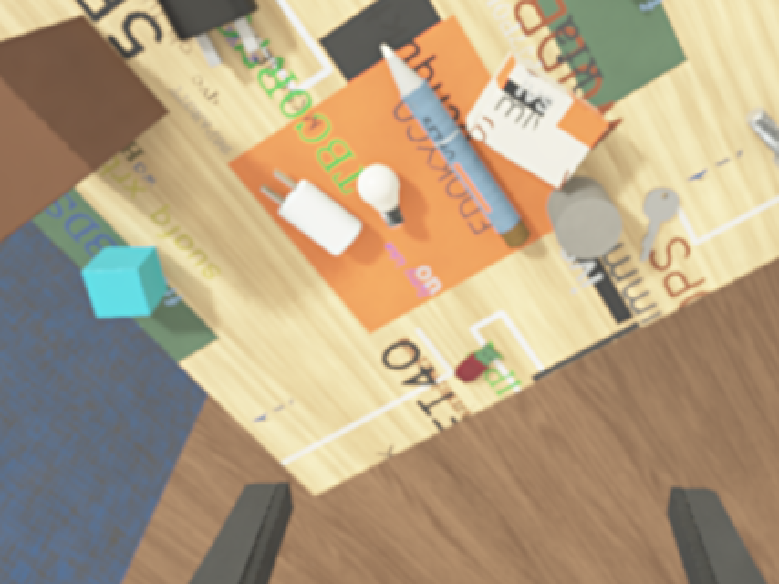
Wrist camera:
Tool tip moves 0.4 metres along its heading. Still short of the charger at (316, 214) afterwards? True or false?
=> False
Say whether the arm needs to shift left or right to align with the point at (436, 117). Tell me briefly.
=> Left, I think.
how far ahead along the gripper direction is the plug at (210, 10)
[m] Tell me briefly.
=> Roughly 0.26 metres.
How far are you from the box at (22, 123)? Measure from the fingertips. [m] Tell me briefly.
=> About 0.26 metres from the box at (22, 123).
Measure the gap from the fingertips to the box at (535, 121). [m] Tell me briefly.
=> 0.27 metres from the fingertips.
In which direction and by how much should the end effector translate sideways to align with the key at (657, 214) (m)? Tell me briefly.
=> From here, 0.11 metres to the right.
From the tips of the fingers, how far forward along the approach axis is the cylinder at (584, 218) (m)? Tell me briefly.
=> 0.26 metres more.
